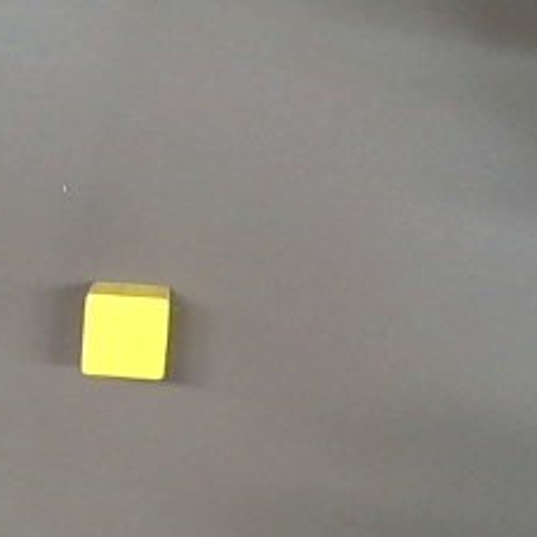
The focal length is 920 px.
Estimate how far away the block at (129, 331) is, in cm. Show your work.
Actual size ≈ 5.3 cm
Edge pixels: (80, 328), (170, 334)
Size in pixels = √((170 - 80)² + (334 - 328)²) = 90 px
Depth = focal length · actual size / size in pixels = 920 · 5.3 / 90 = 54.2 cm
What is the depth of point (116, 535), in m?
0.610
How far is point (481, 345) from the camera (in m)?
0.589
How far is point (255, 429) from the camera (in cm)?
59.9
